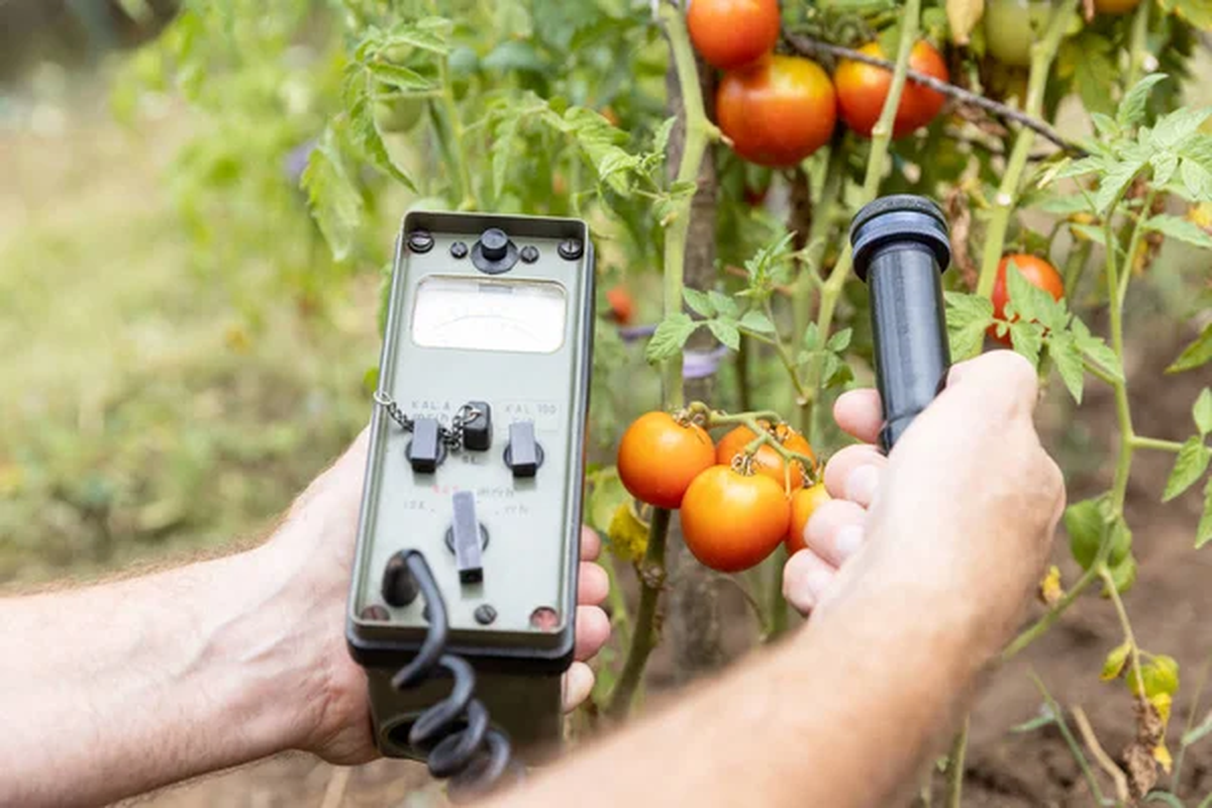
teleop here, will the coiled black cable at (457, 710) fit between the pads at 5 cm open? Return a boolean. True
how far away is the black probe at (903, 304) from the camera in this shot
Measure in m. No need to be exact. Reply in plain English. The distance from the camera to the black probe at (903, 304) is 0.79 m.
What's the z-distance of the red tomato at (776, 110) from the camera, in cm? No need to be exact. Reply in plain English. Measured from the camera, the red tomato at (776, 110) is 95 cm away.
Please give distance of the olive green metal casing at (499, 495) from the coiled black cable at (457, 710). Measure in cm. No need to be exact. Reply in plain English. A string stretched from the olive green metal casing at (499, 495) to the coiled black cable at (457, 710) would measure 11 cm.
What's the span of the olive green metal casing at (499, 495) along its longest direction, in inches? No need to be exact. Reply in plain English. In the real world, the longest dimension of the olive green metal casing at (499, 495) is about 9 in.
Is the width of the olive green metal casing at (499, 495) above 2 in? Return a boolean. True
